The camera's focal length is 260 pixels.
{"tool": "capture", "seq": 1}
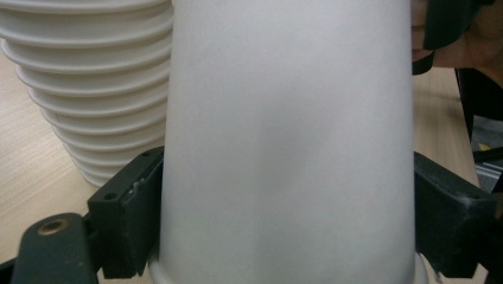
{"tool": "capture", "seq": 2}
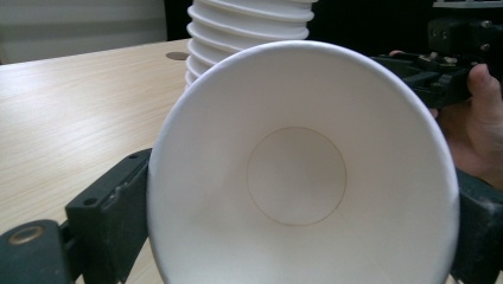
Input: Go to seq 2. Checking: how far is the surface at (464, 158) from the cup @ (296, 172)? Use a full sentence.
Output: The surface at (464, 158) and the cup @ (296, 172) are 0.241m apart.
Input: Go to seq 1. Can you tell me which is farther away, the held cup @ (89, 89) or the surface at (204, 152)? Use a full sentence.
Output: Comparing the held cup @ (89, 89) with the surface at (204, 152), the object at greater depth is the held cup @ (89, 89).
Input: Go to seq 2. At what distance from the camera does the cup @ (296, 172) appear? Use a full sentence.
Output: The cup @ (296, 172) has a depth from the camera of 0.099m.
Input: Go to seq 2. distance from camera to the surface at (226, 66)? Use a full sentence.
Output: The picture puts the surface at (226, 66) at a depth of 0.075m.
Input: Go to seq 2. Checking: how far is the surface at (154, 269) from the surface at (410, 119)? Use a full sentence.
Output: The actual distance between the surface at (154, 269) and the surface at (410, 119) is close to 0.172m.
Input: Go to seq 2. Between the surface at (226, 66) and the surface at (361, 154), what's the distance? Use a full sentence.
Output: From the surface at (226, 66) to the surface at (361, 154) it is 0.054m.
